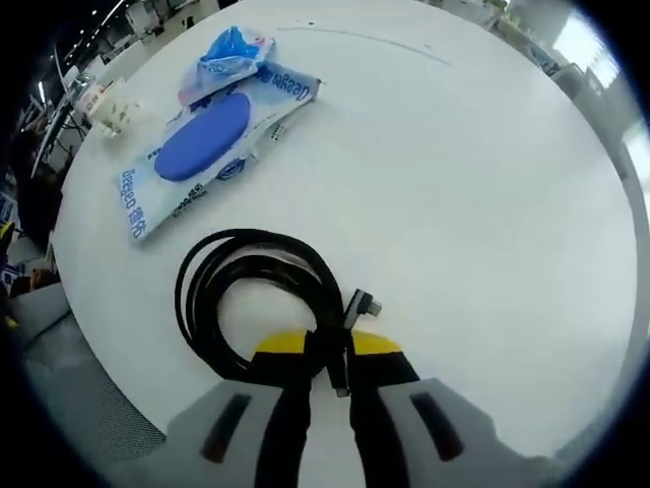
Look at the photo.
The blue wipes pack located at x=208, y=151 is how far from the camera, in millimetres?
142 millimetres

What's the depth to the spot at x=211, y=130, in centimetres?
14.8 centimetres

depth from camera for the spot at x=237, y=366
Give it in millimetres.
112 millimetres

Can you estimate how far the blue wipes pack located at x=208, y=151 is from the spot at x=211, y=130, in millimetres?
25 millimetres

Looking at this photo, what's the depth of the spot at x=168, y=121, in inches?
6.9 inches

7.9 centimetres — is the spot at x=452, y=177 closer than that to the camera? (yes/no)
no

